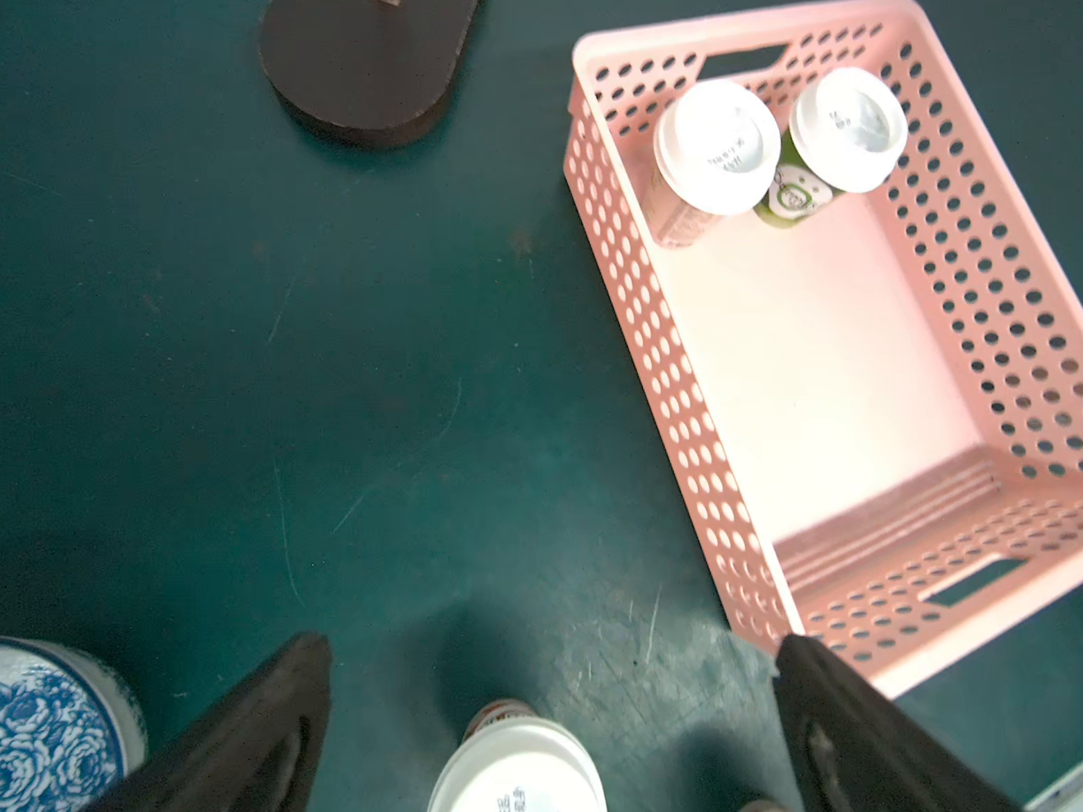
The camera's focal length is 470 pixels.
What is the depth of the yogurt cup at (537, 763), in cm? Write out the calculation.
Actual span ≈ 5.8 cm
Edges: (447, 763), (593, 763)
Apparent span = 593 - 447 = 146 px
Distance = focal length * actual span / apparent span = 470 * 5.8 / 146 = 18.7 cm
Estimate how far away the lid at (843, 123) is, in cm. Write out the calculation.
Actual span ≈ 6.7 cm
Edges: (804, 91), (895, 164)
Apparent span = sqrt((895 - 804)^2 + (164 - 91)^2) = 117 px
Distance = focal length * actual span / apparent span = 470 * 6.7 / 117 = 26.9 cm
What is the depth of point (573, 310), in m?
0.306
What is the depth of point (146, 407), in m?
0.252
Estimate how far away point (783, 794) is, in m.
0.264
